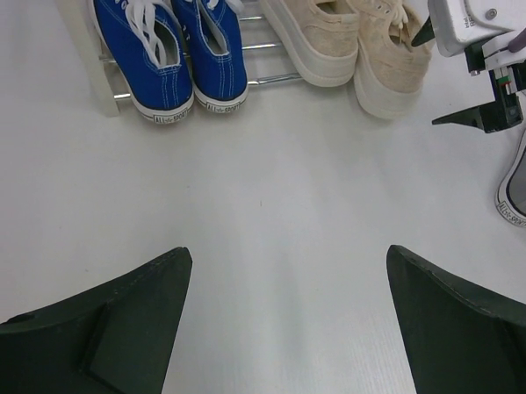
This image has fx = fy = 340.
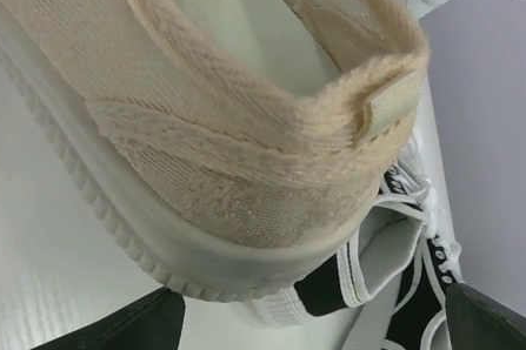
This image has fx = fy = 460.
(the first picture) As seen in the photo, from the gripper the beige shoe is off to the right.
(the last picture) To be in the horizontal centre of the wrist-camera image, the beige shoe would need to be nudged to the right.
